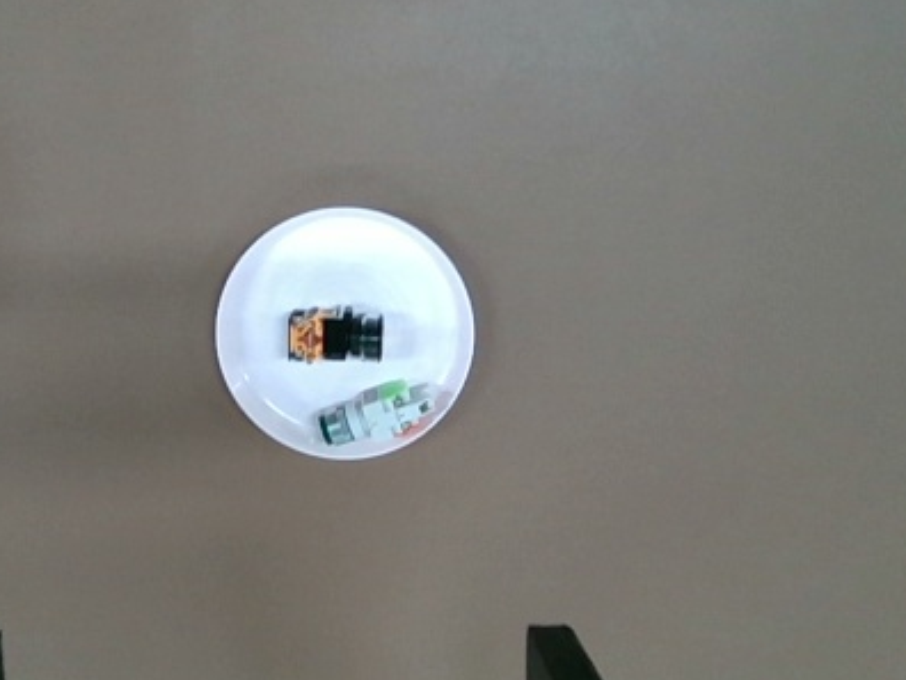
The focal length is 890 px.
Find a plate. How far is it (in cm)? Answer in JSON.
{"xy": [360, 259], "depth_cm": 63.6}
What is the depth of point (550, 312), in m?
0.641
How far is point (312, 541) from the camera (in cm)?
69.1
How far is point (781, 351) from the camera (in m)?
0.638
